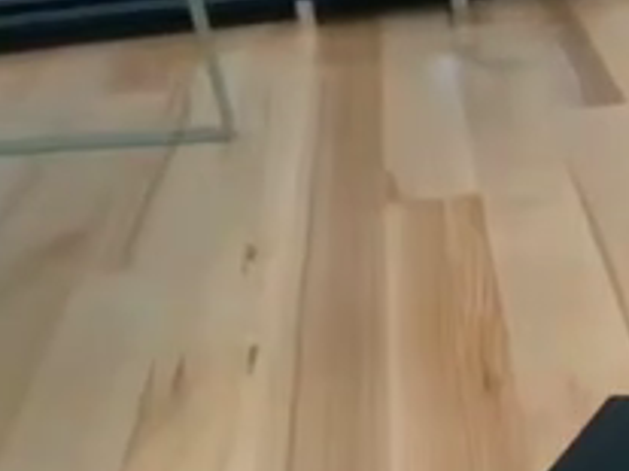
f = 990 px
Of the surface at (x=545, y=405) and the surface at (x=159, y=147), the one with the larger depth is the surface at (x=159, y=147).
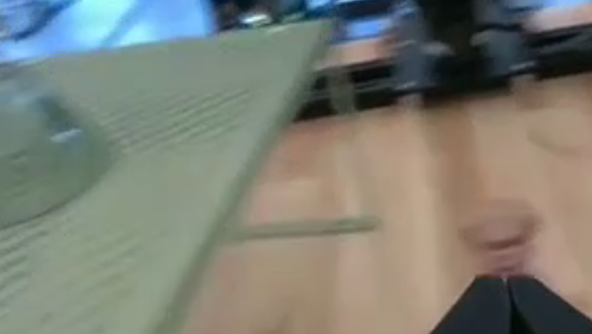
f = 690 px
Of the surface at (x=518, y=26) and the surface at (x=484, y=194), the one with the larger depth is the surface at (x=518, y=26).
